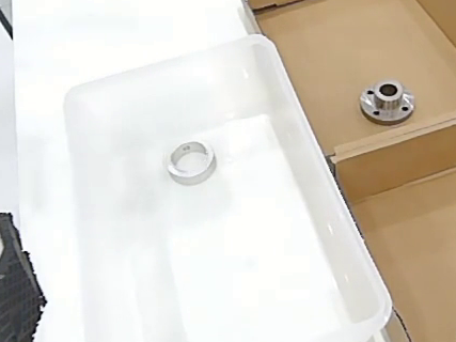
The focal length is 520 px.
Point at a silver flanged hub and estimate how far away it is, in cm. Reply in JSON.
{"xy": [388, 99], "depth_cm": 52.4}
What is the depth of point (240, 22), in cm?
63.9
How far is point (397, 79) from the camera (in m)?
0.568
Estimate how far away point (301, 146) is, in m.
0.442
